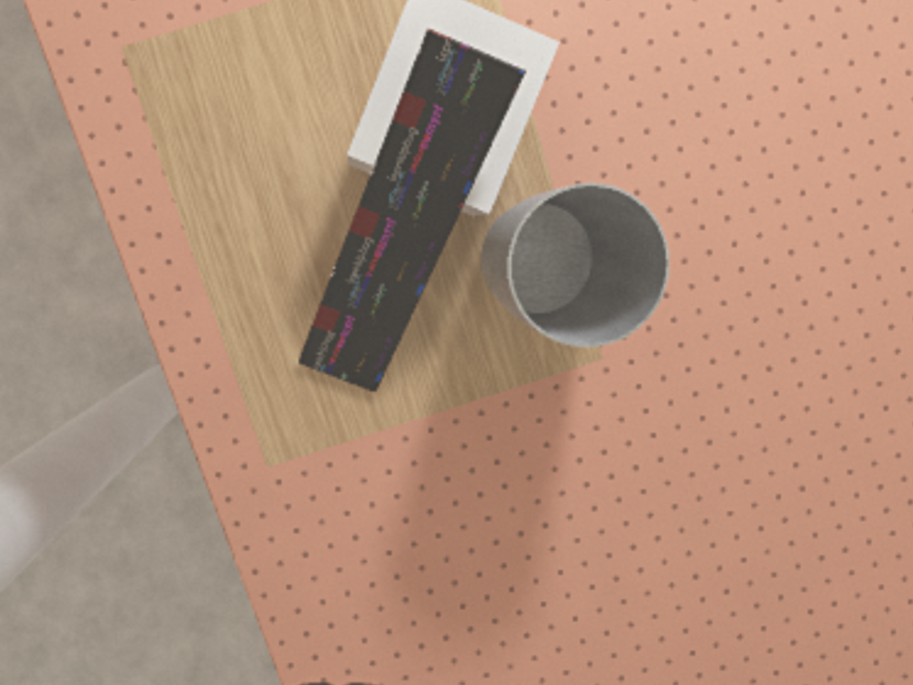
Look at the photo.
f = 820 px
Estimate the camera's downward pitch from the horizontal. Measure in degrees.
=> Approx. 80 degrees
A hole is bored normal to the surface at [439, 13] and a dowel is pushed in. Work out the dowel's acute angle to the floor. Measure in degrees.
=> Approx. 90 degrees
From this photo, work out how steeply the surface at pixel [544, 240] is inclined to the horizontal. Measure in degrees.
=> Approx. 0 degrees
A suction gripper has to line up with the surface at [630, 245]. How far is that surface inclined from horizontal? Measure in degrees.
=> Approx. 88 degrees
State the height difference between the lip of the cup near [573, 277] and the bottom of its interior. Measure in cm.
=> Approx. 12.5 centimetres
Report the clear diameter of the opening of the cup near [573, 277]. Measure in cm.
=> Approx. 8.5 centimetres
